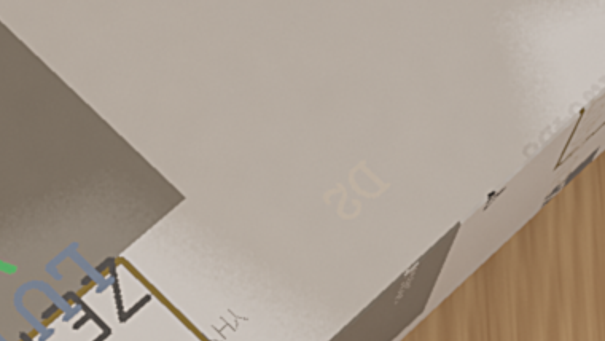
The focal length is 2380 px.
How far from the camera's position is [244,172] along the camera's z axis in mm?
530

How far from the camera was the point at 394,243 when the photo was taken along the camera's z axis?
52.7 centimetres

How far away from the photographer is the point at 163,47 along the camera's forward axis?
542mm

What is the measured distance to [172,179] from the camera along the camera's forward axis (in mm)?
527

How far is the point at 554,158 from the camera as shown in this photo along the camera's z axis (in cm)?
56.4

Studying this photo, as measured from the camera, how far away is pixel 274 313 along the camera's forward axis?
1.693 ft

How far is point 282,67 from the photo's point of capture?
54.3cm
